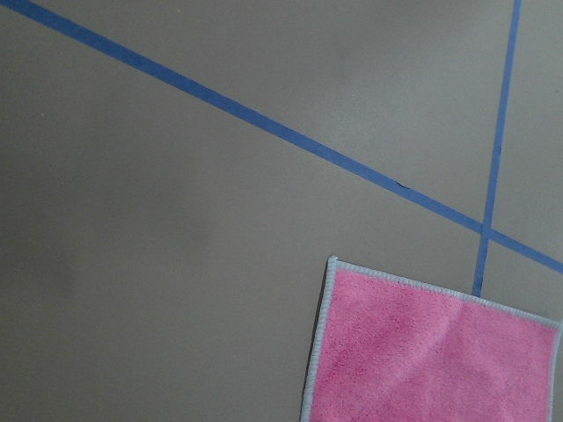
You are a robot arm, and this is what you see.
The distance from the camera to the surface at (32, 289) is 0.222 metres.
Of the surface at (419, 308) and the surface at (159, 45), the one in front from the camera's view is the surface at (159, 45).
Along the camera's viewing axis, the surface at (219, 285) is 0.263 metres out.
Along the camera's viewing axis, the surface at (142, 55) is 0.262 metres out.
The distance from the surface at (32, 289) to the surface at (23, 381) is 0.048 metres.
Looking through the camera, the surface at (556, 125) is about 0.424 metres away.
